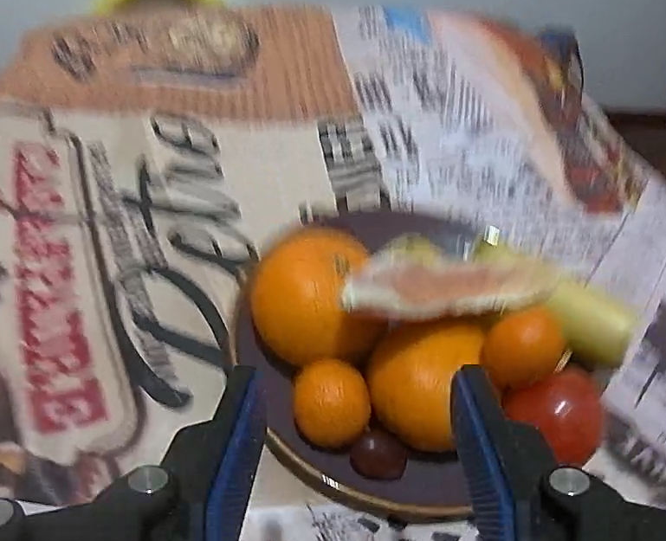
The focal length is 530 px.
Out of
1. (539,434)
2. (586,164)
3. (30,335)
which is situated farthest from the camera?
(586,164)

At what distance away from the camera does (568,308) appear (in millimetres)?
260

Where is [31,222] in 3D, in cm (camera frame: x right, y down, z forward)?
(-20.8, -3.0, 32.4)

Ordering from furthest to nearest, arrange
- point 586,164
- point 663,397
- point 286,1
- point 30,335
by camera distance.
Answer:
point 286,1 → point 586,164 → point 663,397 → point 30,335

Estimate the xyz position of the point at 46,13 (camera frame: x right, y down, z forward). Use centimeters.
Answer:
(-70.7, -60.9, 105.0)

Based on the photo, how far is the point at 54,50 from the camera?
435mm

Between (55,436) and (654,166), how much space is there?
1.962 metres

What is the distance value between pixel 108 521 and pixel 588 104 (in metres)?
0.672

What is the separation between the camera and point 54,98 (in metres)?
0.408

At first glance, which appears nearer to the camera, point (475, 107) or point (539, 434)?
point (539, 434)

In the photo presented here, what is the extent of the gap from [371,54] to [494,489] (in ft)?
1.715

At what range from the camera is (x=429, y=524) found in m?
0.215

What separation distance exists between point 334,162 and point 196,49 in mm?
212

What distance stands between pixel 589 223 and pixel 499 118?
5.40 inches

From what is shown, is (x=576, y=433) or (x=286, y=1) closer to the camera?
(x=576, y=433)

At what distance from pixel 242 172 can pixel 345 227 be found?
12.0cm

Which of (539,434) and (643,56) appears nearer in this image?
(539,434)

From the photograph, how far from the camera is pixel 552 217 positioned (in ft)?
1.219

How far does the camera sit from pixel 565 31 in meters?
1.306

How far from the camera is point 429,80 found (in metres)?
0.506

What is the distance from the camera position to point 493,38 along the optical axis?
0.563 metres

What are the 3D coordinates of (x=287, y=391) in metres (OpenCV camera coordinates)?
(-0.021, 0.057, 0.245)

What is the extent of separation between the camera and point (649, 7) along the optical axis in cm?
145.4
